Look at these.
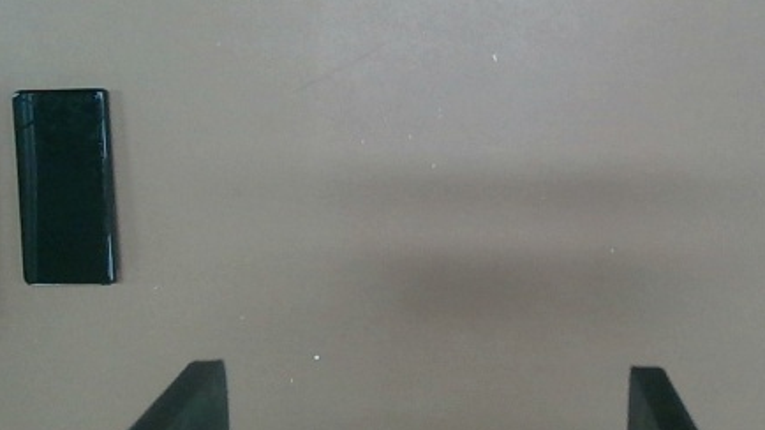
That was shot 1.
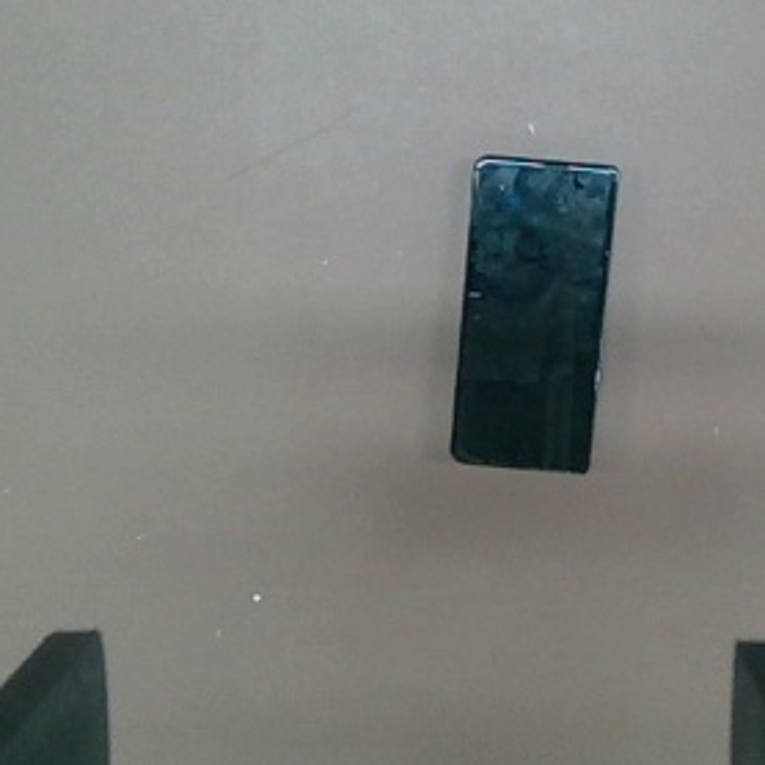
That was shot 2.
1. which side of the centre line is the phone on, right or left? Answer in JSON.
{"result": "right"}
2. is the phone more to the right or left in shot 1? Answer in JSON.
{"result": "left"}
